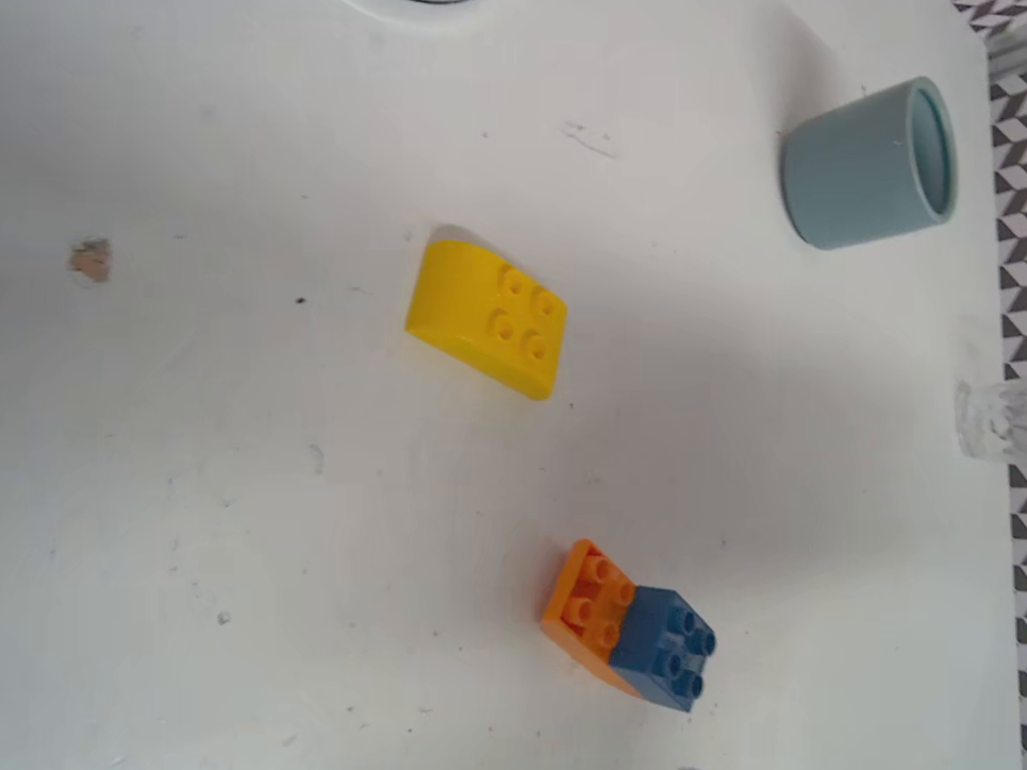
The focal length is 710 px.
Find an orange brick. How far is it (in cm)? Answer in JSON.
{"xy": [582, 607], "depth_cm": 27.1}
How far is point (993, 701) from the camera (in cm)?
61.8
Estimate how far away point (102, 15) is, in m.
0.194
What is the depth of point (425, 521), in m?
0.250
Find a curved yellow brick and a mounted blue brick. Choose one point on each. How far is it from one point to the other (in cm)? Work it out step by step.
Curved yellow brick: at (489, 320), depth ~ 25.1 cm
Mounted blue brick: at (664, 647), depth ~ 27.1 cm
Difference across the image ~ 13.1 cm
Depth difference = 27.1 - 25.1 = 2.0 cm
Total distance = sqrt(difference across the image**2 + depth difference**2) = sqrt(13.1**2 + 2.0**2) = 13.3 cm
